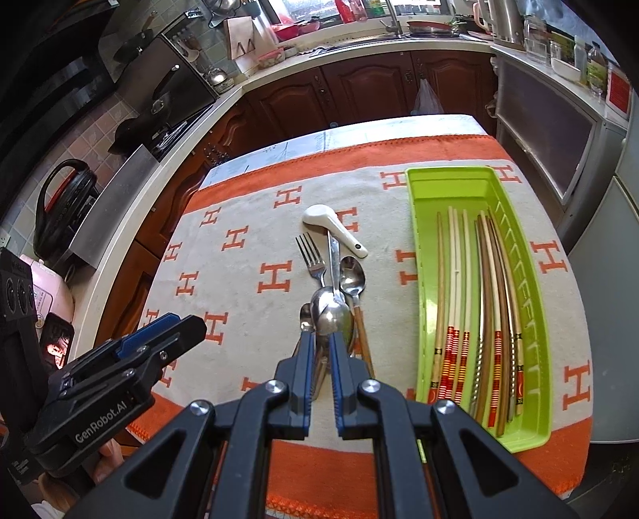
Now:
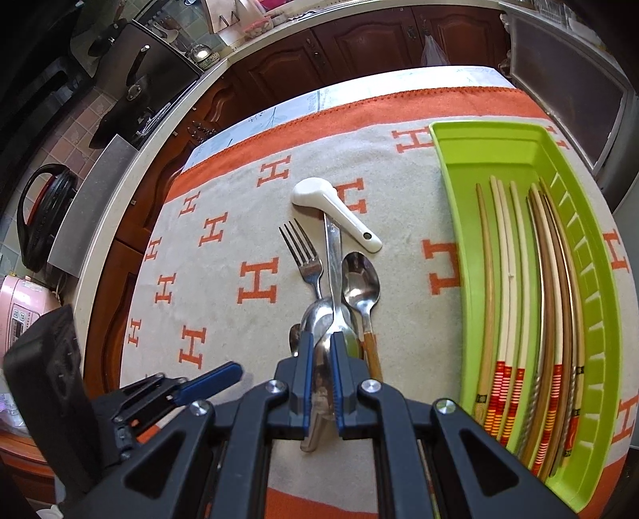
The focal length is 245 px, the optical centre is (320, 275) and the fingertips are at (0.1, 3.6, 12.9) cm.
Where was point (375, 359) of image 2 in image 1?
[362, 326]
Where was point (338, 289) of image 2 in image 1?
[337, 280]
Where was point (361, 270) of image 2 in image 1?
[352, 266]
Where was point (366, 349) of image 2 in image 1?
[356, 319]
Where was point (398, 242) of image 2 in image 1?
[379, 251]
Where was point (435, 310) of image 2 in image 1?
[403, 295]
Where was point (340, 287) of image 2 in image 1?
[338, 279]
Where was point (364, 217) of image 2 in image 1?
[356, 234]
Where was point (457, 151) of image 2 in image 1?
[424, 189]
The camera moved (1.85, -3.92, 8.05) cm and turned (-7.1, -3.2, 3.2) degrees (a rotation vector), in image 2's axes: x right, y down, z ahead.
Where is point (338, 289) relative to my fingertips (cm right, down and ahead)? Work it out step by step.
Same point in image 1: (337, 280)
Lens distortion: small
Without the rotation = (337, 280) rotated by (7.1, 3.2, -3.2) degrees = (350, 248)
Disparity in y = 248 - 289 = -41 px
Pixels from centre = 248 - 275 = -27 px
Depth = (focal length * move down - pixels from centre * move ahead) / disparity = (245 * (-3.92) - (-27) * 8.05) / (-41) = (-960.4 - (-217.35)) / (-41) = -743.05 / (-41) = 18.1 cm
Right of the camera = (x - centre x) * depth / focal length = (338 - 320) * 18.1 / 245 = 1.3 cm
Down from the camera = (y - centre y) * depth / focal length = (289 - 275) * 18.1 / 245 = 1.0 cm
Offset = (right, down, depth) - fingertips = (1.3, 1.0, 18.1) - (0.1, 3.6, 12.9) = (1.2, -2.6, 5.2) cm
Between the fingers? no
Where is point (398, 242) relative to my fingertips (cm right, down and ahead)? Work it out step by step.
Same point in image 1: (379, 251)
Lens distortion: small
Without the rotation = (379, 251) rotated by (7.1, 3.2, -3.2) degrees = (393, 215)
Disparity in y = 215 - 242 = -27 px
Pixels from centre = 215 - 275 = -60 px
Depth = (focal length * move down - pixels from centre * move ahead) / disparity = (245 * (-3.92) - (-60) * 8.05) / (-27) = (-960.4 - (-483)) / (-27) = -477.4 / (-27) = 17.7 cm
Right of the camera ~ 5.9 cm
Down from the camera ~ -2.4 cm
Offset = (right, down, depth) - fingertips = (5.9, -2.4, 17.7) - (0.1, 3.6, 12.9) = (5.8, -6.0, 4.8) cm
Between the fingers? no
